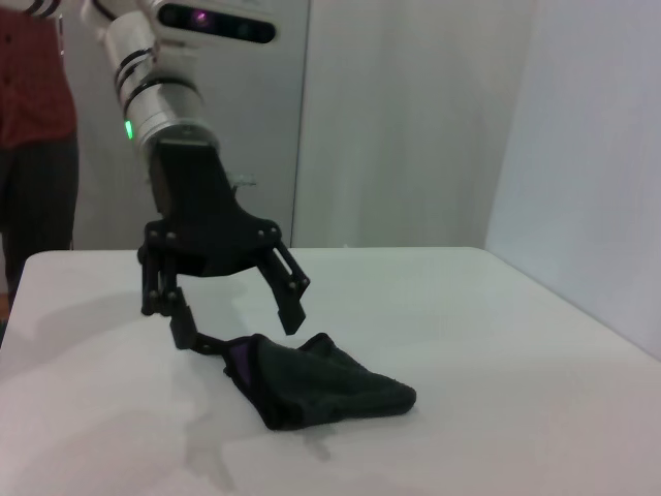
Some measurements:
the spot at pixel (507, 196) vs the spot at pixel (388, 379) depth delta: 13.7 inches
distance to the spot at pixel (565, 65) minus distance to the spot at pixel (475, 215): -16.8 inches
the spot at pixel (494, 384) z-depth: 21.4 inches
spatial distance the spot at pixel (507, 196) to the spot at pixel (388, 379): 16.9 inches
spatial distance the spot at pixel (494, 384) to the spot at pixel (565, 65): 15.8 inches
